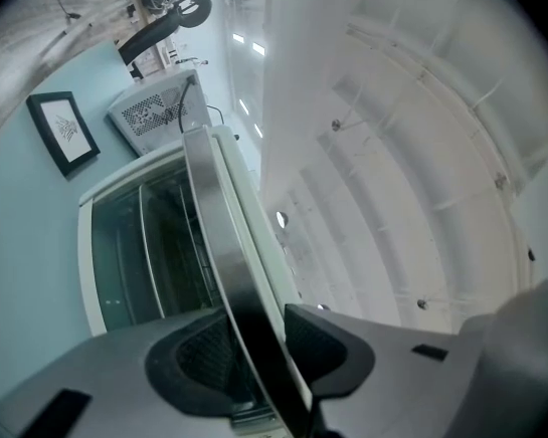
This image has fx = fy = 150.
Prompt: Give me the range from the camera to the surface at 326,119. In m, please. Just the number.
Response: 3.18

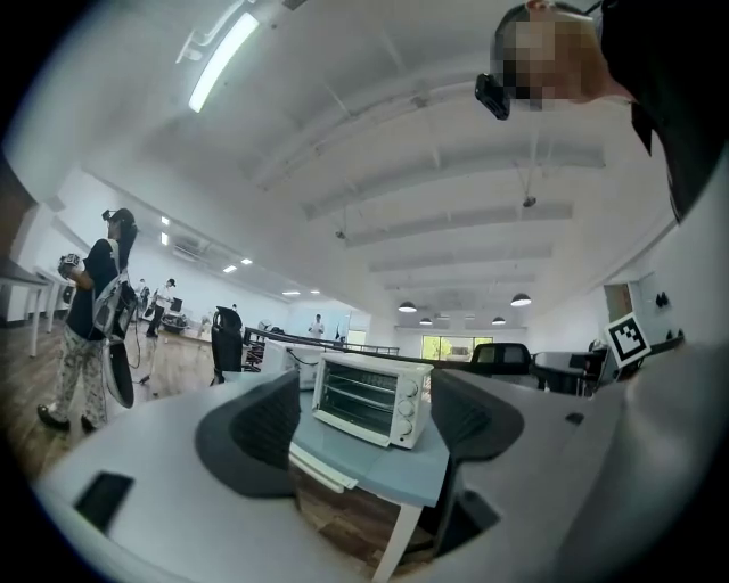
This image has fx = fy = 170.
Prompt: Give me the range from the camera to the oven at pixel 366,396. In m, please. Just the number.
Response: 0.56

